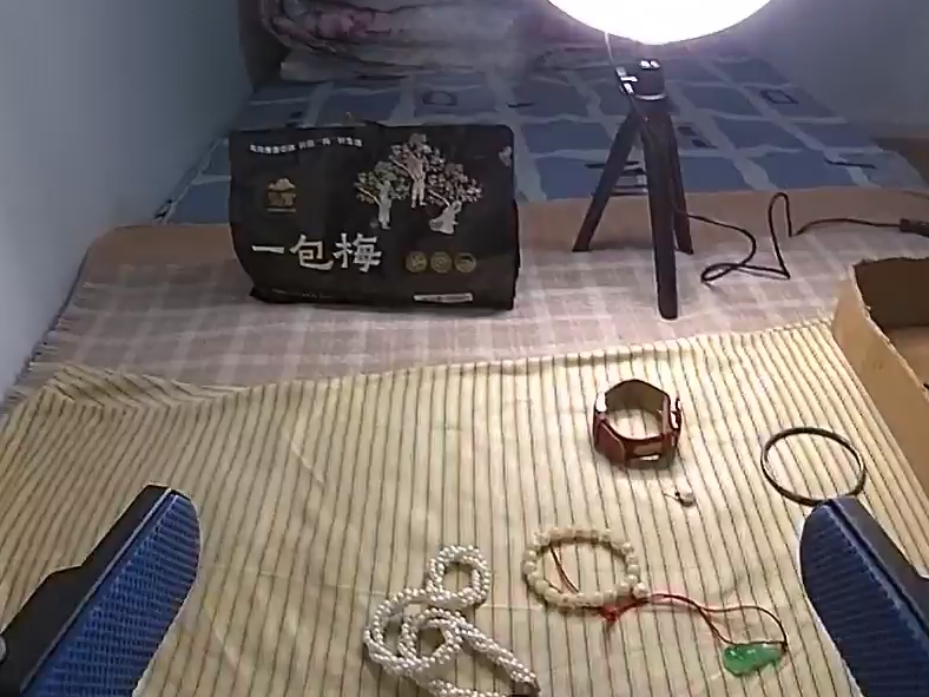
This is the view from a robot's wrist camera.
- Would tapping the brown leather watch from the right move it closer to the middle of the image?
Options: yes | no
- yes
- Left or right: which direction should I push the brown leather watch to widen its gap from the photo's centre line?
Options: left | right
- right
